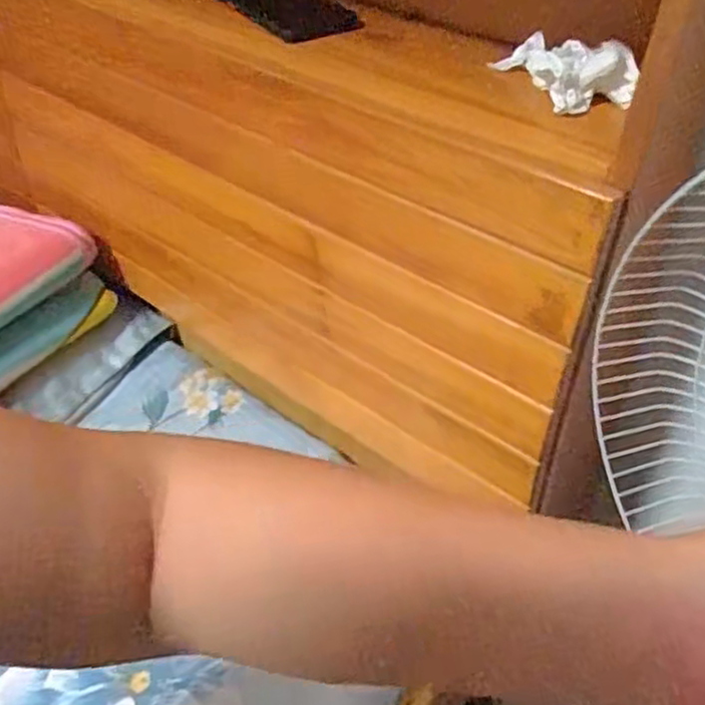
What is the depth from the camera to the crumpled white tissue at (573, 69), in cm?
53.2
